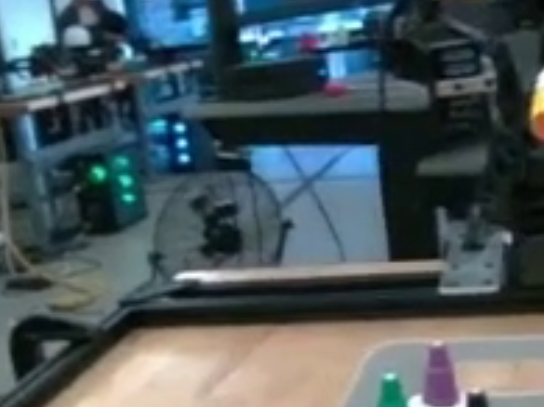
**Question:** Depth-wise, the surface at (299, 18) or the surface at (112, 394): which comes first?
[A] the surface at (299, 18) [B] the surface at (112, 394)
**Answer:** [B] the surface at (112, 394)

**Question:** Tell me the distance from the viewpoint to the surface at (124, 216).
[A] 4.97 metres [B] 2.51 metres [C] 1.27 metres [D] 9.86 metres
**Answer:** [A] 4.97 metres

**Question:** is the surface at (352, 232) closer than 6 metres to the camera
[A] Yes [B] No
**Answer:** [A] Yes

